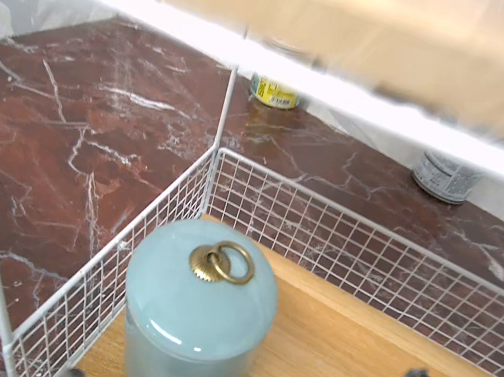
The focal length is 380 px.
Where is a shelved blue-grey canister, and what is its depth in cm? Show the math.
Position in the image: (203, 295)
Endpoints: (125, 321), (270, 326)
Apparent span = sqrt((270 - 125)^2 + (326 - 321)^2) = 145 px
Physical span ≈ 7.3 cm
Distance from the camera = focal length * physical span / apparent span = 380 * 7.3 / 145 = 19.1 cm
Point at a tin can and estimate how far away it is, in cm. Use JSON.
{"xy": [445, 178], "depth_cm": 47.1}
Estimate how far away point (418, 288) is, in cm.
36.6
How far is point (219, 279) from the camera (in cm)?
19.6
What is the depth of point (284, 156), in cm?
47.6
